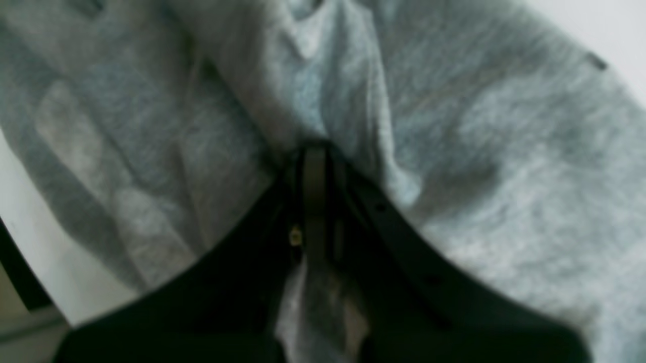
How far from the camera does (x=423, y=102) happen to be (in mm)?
101

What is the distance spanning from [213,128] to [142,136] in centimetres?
3.8

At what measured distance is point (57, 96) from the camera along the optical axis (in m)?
0.134

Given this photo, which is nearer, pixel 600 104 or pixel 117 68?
pixel 600 104

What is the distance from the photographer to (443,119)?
0.099 metres

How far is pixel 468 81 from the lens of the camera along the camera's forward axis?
0.319 feet

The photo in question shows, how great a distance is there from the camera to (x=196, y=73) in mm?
121

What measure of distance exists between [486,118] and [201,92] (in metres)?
0.114

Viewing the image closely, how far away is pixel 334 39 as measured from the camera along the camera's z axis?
10.6 centimetres

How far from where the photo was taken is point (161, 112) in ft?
0.416

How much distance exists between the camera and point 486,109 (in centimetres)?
9.6

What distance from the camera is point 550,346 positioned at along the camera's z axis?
3.7cm

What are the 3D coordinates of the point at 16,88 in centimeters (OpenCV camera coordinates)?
(-15.8, -4.8, 13.9)

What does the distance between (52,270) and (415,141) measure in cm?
21.5

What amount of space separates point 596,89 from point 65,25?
0.737ft

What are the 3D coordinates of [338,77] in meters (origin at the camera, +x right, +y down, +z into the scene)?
(0.006, -0.040, 0.105)

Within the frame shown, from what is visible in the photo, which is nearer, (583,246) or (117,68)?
(583,246)

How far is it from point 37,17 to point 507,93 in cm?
21.6

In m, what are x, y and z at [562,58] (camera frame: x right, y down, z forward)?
(0.080, -0.042, 0.092)

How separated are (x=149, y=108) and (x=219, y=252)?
9.7 cm
